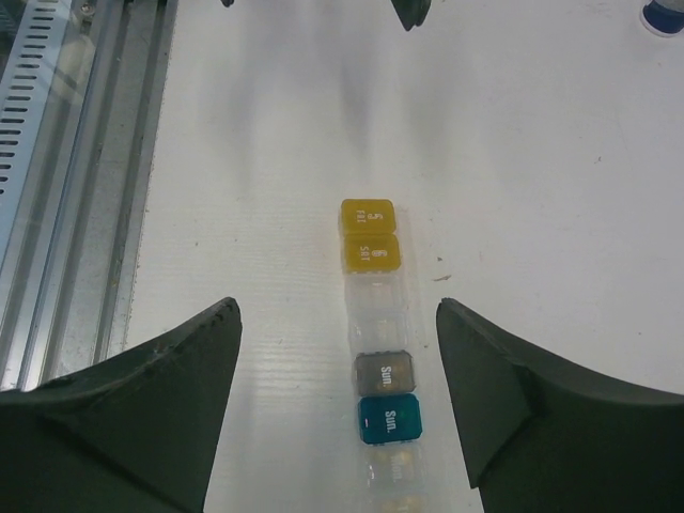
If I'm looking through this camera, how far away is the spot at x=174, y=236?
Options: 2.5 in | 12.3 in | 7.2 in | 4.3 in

12.3 in

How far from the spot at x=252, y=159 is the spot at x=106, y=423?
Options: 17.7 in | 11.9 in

11.9 in

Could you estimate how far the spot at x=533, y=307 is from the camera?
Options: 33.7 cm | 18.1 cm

33.7 cm

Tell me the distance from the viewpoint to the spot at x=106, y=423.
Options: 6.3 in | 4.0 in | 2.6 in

2.6 in

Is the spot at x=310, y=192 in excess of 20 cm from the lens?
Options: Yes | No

Yes

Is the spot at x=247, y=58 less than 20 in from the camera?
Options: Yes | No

Yes

